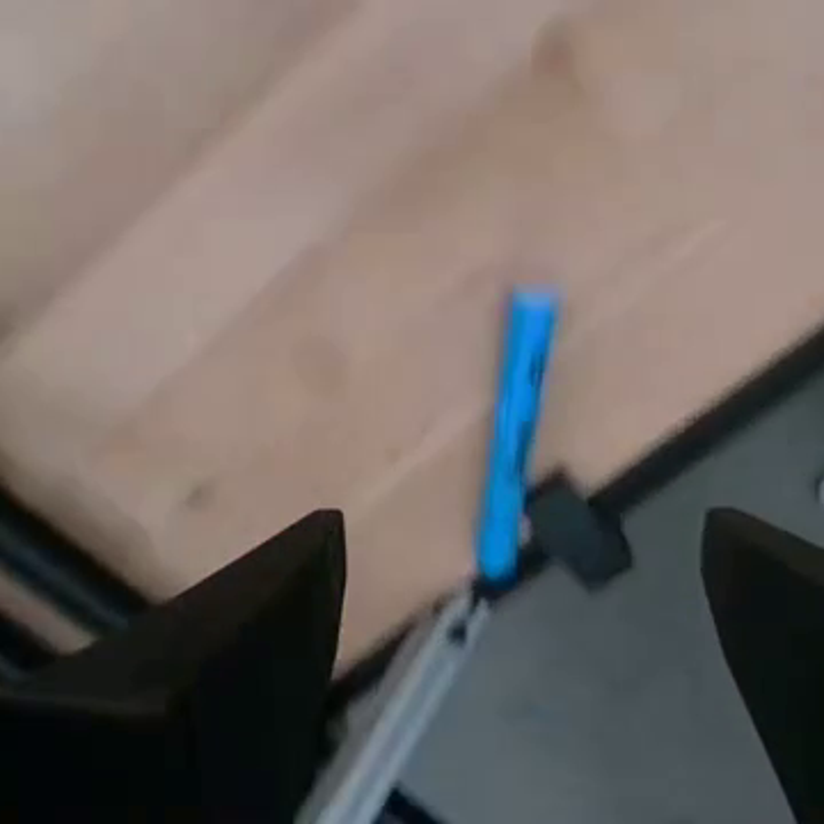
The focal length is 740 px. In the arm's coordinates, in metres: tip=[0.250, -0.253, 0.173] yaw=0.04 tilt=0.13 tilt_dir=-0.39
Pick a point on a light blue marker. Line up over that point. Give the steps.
Light blue marker: pixel (506, 431)
Spot straight below the gripper: (436, 281)
Offset right in the image: about 0.025 m
Offset up in the image: about -0.057 m
Image right, in the arm's axes = (cos(yaw), sin(yaw)) = (cos(0.04), sin(0.04)) = (0.999, 0.040)
Image up, in the arm's axes = (-sin(yaw), cos(yaw)) = (-0.040, 0.999)
Move = offset right * image right + offset up * image up = 0.025 * (0.999, 0.040) + (-0.057) * (-0.040, 0.999) = (0.027, -0.056) m
Target = tip + move = (0.250, -0.253) + (0.027, -0.056) = (0.277, -0.309) m
Length of the move = sqrt(0.027^2 + (-0.056)^2) = 0.062 m
Lined up to begin with (within 0.02 m)? 0.062 >= 0.02, so no
